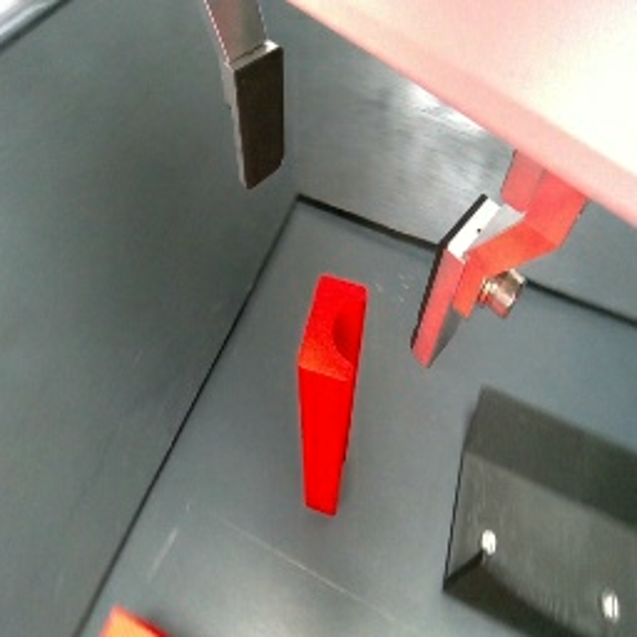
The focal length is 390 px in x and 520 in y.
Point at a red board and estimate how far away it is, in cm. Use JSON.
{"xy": [329, 349], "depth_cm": 16.4}
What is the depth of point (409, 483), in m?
0.289
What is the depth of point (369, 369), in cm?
33.2
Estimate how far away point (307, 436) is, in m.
0.204
